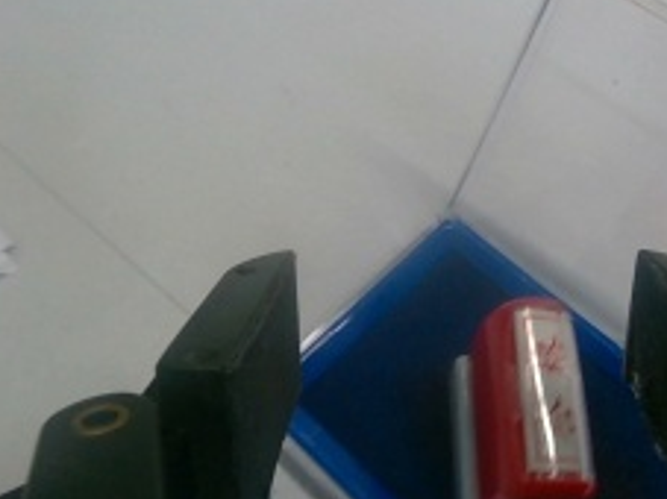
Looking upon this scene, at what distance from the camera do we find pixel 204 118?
24.5 cm

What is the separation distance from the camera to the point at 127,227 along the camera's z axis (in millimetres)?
222

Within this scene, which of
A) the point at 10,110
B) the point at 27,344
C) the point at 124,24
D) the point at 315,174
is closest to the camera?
the point at 27,344

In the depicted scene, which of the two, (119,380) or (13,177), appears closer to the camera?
(119,380)

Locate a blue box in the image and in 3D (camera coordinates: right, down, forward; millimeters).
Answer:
(398, 403), at (18, 42, 171)

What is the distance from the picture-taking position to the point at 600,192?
214 mm

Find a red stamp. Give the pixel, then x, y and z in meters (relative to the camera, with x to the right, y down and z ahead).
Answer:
[533,409], at (0.045, 0.036, 0.138)

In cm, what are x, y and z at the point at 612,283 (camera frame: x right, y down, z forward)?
(9.3, 1.1, 20.3)

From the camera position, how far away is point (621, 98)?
19.5cm

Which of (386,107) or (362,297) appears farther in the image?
(386,107)

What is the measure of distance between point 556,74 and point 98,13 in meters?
0.189

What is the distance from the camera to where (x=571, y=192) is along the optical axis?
0.217 meters

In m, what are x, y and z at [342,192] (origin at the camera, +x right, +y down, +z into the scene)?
(0.004, -0.020, 0.225)

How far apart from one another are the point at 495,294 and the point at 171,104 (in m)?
0.143

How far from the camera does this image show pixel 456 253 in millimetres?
193

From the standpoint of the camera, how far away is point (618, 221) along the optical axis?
21.2cm

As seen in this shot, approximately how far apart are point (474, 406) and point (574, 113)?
0.105 metres

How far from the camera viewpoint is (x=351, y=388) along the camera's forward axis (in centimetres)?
17.4
